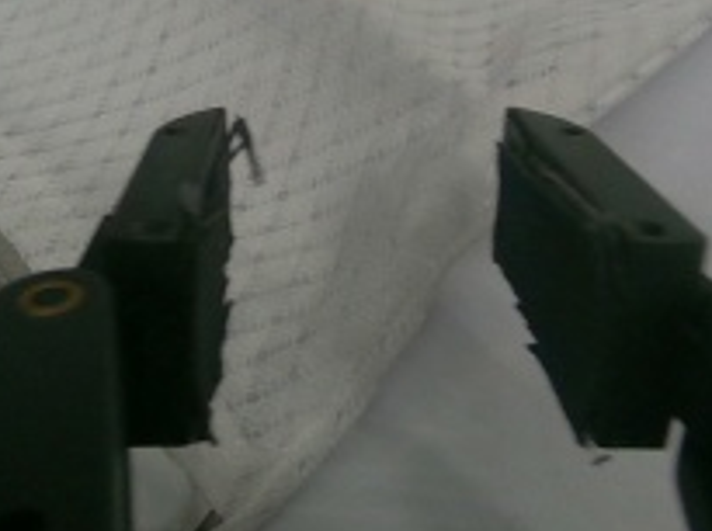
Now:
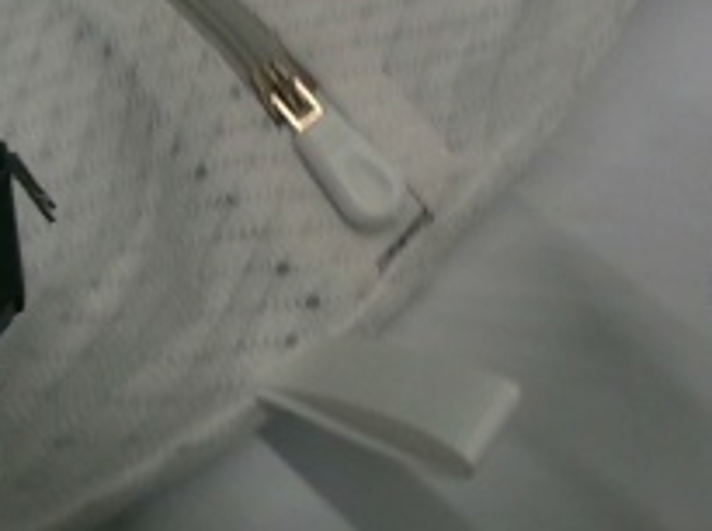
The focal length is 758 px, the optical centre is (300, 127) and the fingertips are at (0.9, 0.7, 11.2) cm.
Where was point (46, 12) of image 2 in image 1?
out of view
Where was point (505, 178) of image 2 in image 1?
[308, 466]
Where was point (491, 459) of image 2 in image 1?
out of view
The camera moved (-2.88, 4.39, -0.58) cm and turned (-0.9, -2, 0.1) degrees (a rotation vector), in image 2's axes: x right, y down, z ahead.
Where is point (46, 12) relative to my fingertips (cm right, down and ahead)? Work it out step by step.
Same point in image 1: out of view, so can't triangulate
Depth by eye ≈ 14.3 cm
Right of the camera = (x − centre x) × depth / focal length = (46 − 300) × 14.3 / 758 = -4.8 cm
Down from the camera = (y − centre y) × depth / focal length = (12 − 127) × 14.3 / 758 = -2.2 cm
From the fingertips = (right, down, depth) − fingertips = (-4.8, -2.2, 14.3) − (0.9, 0.7, 11.2) = (-5.7, -2.9, 3.1) cm
Would closing now pinch that exact spot? no
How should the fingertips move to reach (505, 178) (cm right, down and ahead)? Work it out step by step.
Same point in image 1: (308, 466)
Lens distortion: small
With the camera's turn undone = (308, 466) rotated by (0.9, 2, -0.1) degrees = (335, 452)
Disparity in y = 452 − 178 = 274 px
Pixels from centre = 452 − 127 = 325 px
Depth = (focal length × move down − pixels from centre × move ahead) / disparity = (758 × 4.39 − 325 × (-0.58)) / 274 = (3327.62 − (-188.5)) / 274 = 3516.12 / 274 = 12.8 cm
Right of the camera = (x − centre x) × depth / focal length = (505 − 300) × 12.8 / 758 = 3.5 cm
Down from the camera = (y − centre y) × depth / focal length = (178 − 127) × 12.8 / 758 = 0.9 cm
From the fingertips = (right, down, depth) − fingertips = (3.5, 0.9, 12.8) − (0.9, 0.7, 11.2) = (2.6, 0.2, 1.6) cm
Would closing now pinch that exact spot? maybe
